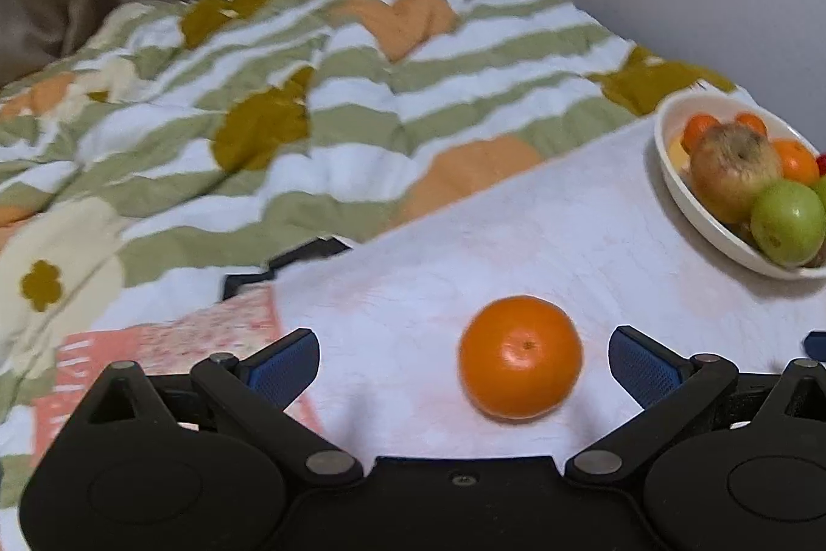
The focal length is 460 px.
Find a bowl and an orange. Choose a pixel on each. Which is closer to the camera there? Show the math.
Bowl: at (682, 105), depth ≈ 34.5 cm
Orange: at (520, 352), depth ≈ 18.9 cm
Comparison: 18.9 < 34.5
Closer: orange
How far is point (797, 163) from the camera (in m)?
0.294
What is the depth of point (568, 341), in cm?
19.8
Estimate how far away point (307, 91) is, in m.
0.614
